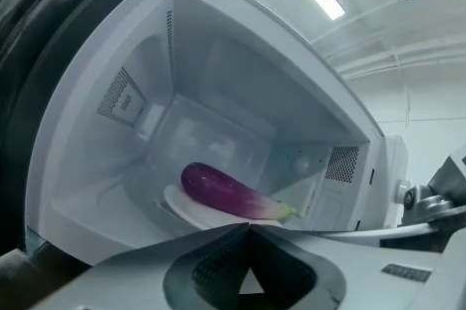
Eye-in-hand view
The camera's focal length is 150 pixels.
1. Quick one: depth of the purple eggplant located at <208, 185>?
Around 15.9 centimeters.
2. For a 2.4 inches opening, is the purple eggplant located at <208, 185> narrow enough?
yes
